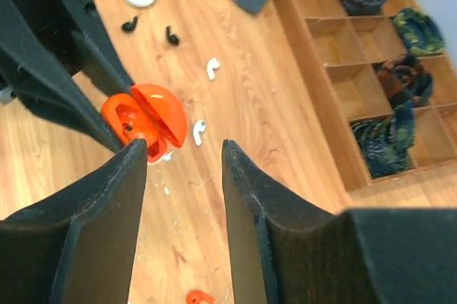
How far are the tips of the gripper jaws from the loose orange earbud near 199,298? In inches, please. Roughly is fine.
12 in

